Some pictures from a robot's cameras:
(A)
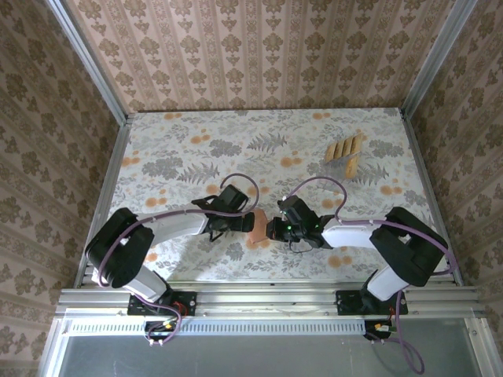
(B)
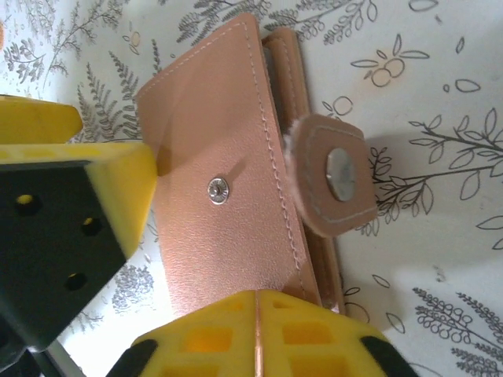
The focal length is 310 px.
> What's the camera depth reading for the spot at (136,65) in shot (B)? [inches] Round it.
6 inches
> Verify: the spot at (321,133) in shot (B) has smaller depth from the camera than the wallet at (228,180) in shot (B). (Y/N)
Y
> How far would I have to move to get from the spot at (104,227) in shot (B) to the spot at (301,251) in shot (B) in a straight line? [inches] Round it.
2 inches
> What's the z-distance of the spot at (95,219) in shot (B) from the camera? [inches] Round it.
4 inches
